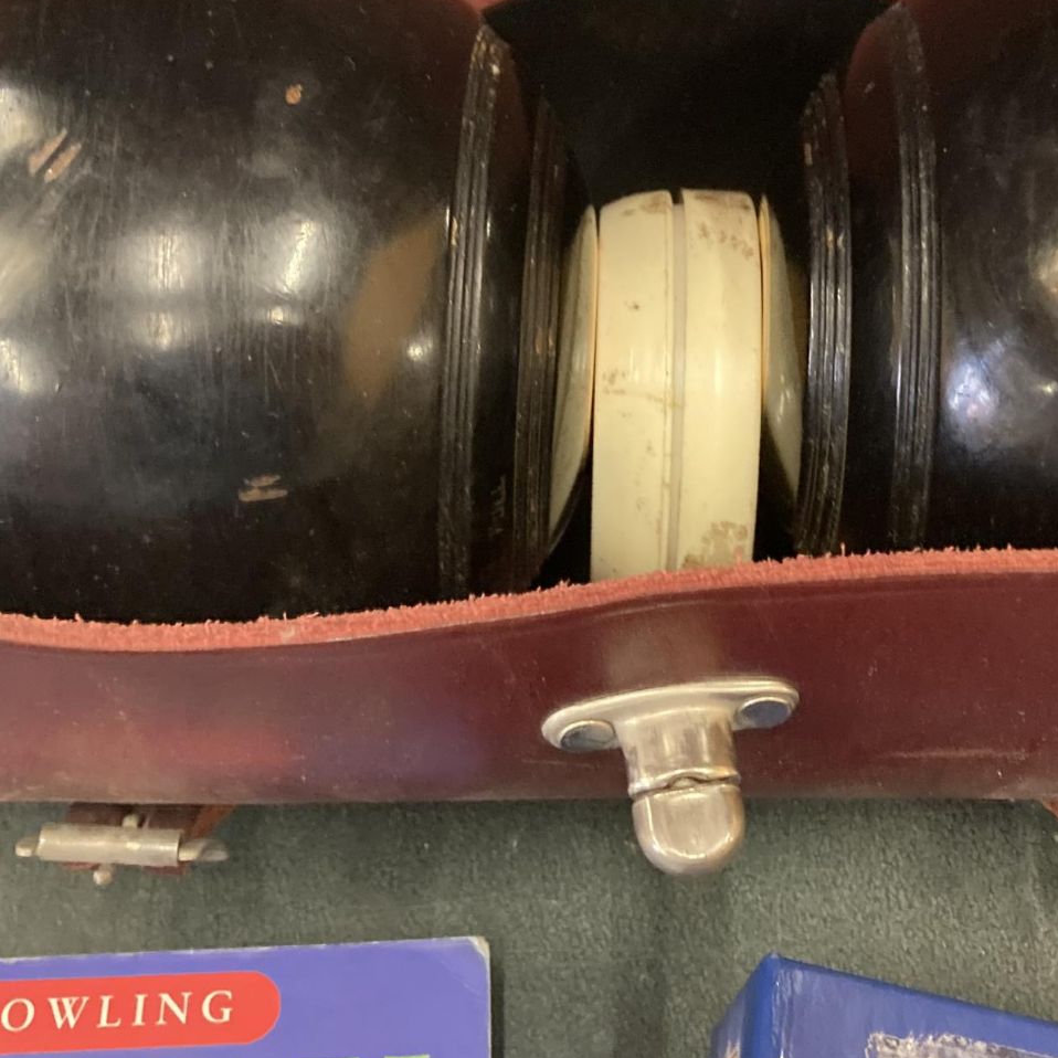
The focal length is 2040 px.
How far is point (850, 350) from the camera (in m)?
0.30
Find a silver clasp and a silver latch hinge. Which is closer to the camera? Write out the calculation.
Silver clasp: pixel (679, 759), depth ≈ 27.4 cm
Silver latch hinge: pixel (122, 846), depth ≈ 32.7 cm
Depths: 27.4 < 32.7
Closer: silver clasp
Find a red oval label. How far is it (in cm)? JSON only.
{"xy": [39, 1015], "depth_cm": 33.4}
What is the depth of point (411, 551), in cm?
29.1
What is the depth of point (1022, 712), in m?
0.29
